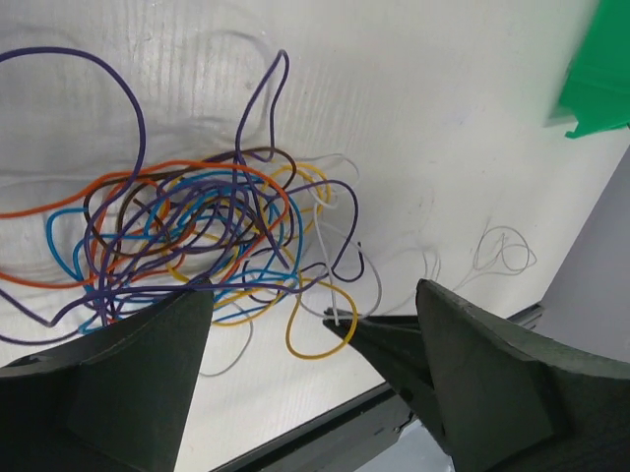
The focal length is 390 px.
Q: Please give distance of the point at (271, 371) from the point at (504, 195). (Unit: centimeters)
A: 29.7 cm
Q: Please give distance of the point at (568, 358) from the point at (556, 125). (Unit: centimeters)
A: 41.3 cm
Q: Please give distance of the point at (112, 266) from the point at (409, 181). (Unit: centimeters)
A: 20.9 cm
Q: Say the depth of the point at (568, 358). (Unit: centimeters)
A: 7.2 cm
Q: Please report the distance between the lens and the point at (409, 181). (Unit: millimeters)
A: 292 mm
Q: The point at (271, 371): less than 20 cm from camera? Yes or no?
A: no
